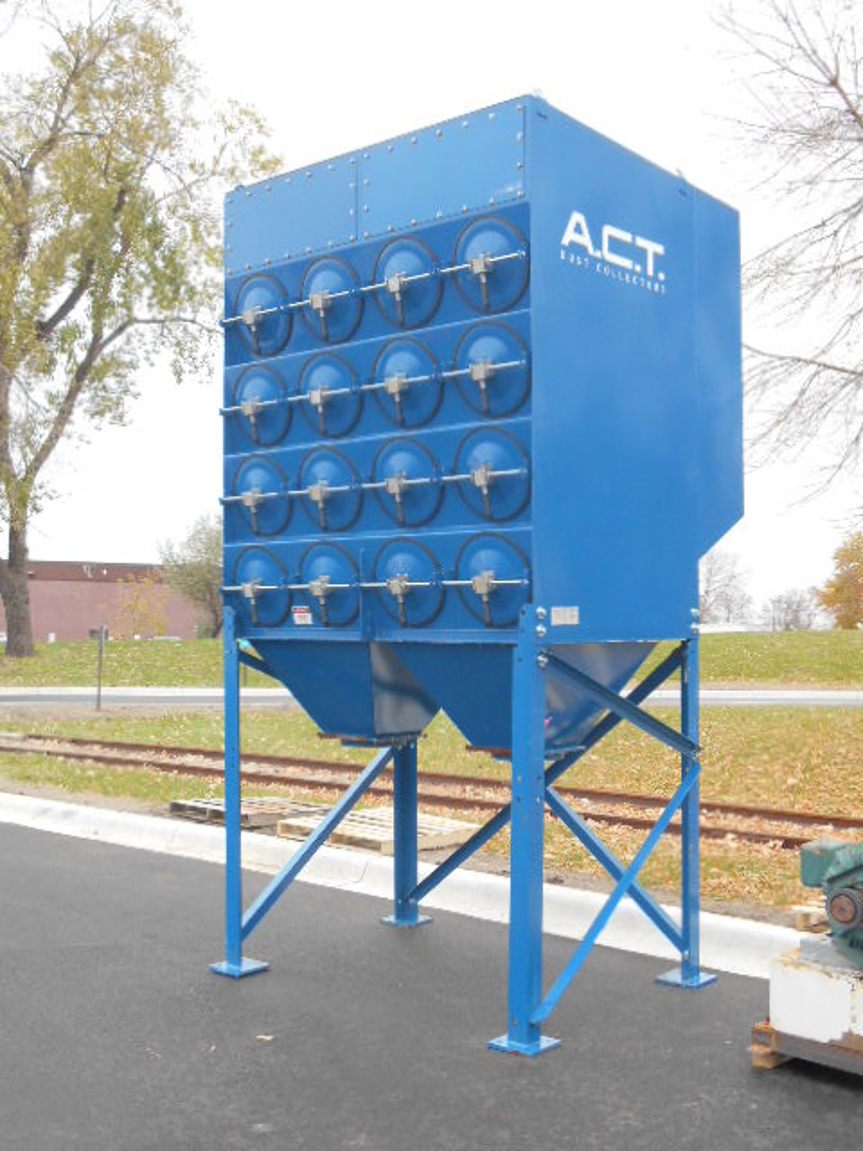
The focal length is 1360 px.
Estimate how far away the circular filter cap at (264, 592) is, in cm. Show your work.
Edge pixels: (260, 546), (260, 628)
Real size ≈ 38.7 cm
Size in the image = 628 − 546 = 82 px
Depth = focal length × real size ÷ size in the image = 1360 × 38.7 ÷ 82 = 641.9 cm
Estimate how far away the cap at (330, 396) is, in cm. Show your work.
Edge pixels: (330, 354), (330, 437)
Real size ≈ 37.8 cm
Size in the image = 437 − 354 = 83 px
Depth = focal length × real size ÷ size in the image = 1360 × 37.8 ÷ 83 = 619.4 cm
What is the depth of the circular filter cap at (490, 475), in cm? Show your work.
Edge pixels: (491, 427), (491, 521)
Real size ≈ 38.5 cm
Size in the image = 521 − 427 = 94 px
Depth = focal length × real size ÷ size in the image = 1360 × 38.5 ÷ 94 = 557.0 cm
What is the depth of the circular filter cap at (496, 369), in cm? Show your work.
Edge pixels: (491, 322), (491, 417)
Real size ≈ 39.0 cm
Size in the image = 417 − 322 = 95 px
Depth = focal length × real size ÷ size in the image = 1360 × 39.0 ÷ 95 = 558.3 cm
